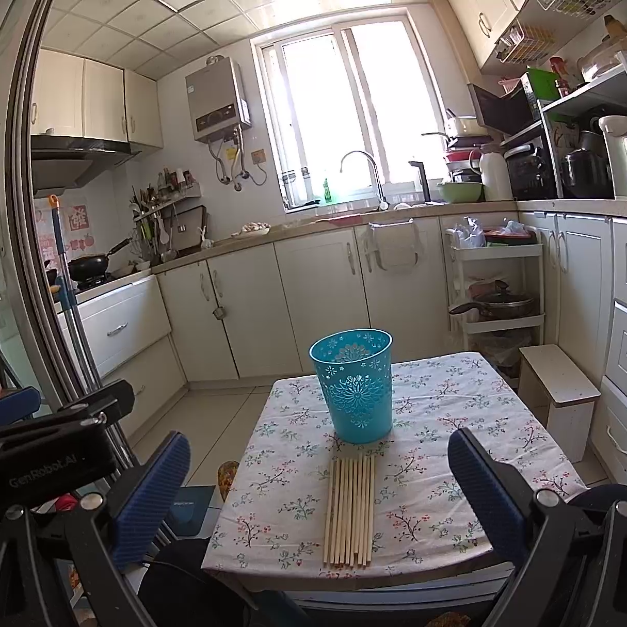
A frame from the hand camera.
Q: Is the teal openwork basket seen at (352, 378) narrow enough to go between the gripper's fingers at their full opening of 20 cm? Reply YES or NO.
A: YES.
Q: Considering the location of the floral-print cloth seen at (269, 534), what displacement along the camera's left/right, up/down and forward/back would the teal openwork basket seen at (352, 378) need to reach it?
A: Left: 11.0 cm, down: 19.3 cm, back: 9.7 cm.
